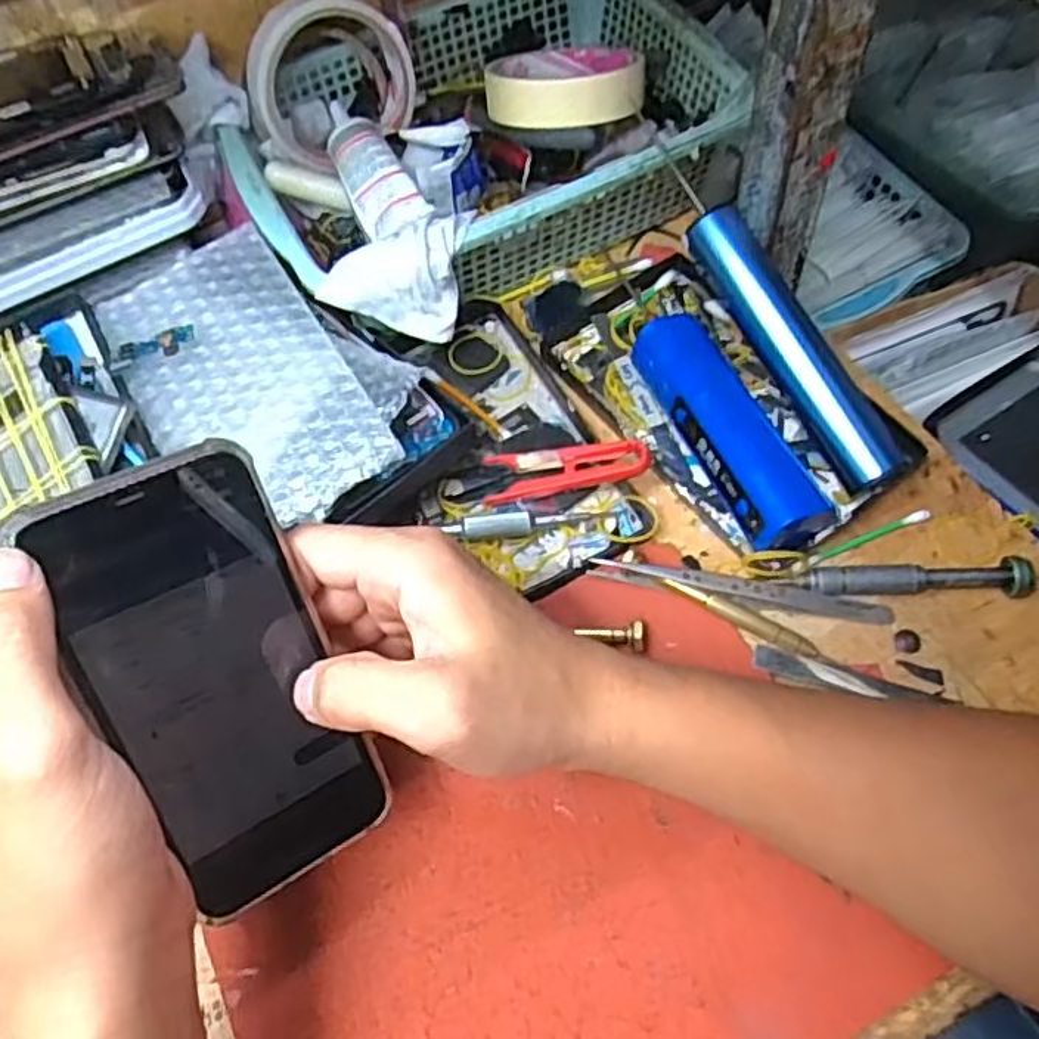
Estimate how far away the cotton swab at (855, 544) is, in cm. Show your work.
Edges: (796, 567), (930, 512)
Physical size across the view ≈ 6.8 cm
Apparent size = √((930 − 796)² + (567 − 512)²) = 145 px
Focal length ≈ 830 px
Depth = focal length × physical size / apparent size = 830 × 6.8 / 145 = 38.9 cm
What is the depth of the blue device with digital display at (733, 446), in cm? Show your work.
Edges: (647, 322), (805, 542)
Physical size across the view ≈ 13.3 cm
Apparent size = √((805 − 647)² + (542 − 322)²) = 271 px
Depth = focal length × physical size / apparent size = 830 × 13.3 / 271 = 40.7 cm
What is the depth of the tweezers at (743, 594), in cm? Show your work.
Edges: (599, 567), (894, 615)
Physical size across the view ≈ 13.4 cm
Apparent size = √((894 − 599)² + (615 − 567)²) = 299 px
Depth = focal length × physical size / apparent size = 830 × 13.4 / 299 = 37.2 cm
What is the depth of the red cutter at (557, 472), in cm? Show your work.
Edges: (488, 467), (645, 444)
Physical size across the view ≈ 7.9 cm
Apparent size = √((645 − 488)² + (467 − 444)²) = 159 px
Depth = focal length × physical size / apparent size = 830 × 7.9 / 159 = 41.2 cm
